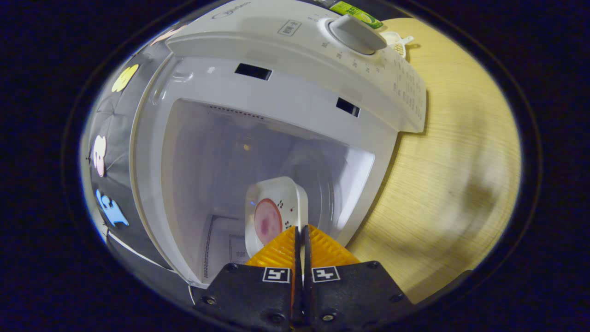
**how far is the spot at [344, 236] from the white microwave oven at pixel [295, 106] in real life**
16.6 centimeters.

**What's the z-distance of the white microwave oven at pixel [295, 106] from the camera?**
9.0 centimeters.

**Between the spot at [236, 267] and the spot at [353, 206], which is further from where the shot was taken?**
The spot at [353, 206].

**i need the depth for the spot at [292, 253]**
9.0 centimeters.

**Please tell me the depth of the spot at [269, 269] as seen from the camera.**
6.3 centimeters.

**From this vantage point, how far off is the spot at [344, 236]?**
15.8 centimeters.

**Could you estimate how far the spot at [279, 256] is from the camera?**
8.6 centimeters.

